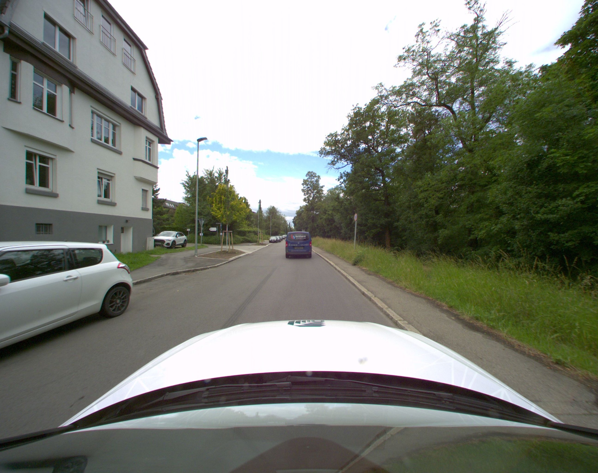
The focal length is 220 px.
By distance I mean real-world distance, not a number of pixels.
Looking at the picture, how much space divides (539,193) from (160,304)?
41.7ft

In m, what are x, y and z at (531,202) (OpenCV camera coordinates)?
(9.08, -1.27, 8.88)

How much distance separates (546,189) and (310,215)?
190 ft

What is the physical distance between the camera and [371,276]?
8848 millimetres

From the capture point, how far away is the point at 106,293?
4.16 metres

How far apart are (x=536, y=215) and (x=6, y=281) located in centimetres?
1318

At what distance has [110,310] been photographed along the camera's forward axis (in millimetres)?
4224

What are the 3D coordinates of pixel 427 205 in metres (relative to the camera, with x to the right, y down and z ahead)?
(8.26, -1.94, 14.83)

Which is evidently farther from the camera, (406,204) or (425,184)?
(406,204)

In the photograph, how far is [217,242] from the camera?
31.8m

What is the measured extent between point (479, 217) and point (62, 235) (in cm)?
2193

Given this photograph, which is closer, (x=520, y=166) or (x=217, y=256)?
(x=520, y=166)

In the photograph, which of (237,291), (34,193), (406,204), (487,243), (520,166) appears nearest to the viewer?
(237,291)

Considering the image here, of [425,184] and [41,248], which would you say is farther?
[425,184]

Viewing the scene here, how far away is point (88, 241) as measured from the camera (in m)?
12.2

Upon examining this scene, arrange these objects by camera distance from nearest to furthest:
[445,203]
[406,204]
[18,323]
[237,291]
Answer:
[18,323] → [237,291] → [445,203] → [406,204]

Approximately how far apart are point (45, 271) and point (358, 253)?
35.5 feet

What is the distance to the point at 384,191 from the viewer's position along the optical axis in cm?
2755

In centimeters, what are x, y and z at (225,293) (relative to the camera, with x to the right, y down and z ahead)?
(-234, 175, 675)

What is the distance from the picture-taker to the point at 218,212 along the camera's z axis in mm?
32643

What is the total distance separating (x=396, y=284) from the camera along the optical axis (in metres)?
7.14

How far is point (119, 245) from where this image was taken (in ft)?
46.8

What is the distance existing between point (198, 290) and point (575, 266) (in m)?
14.0
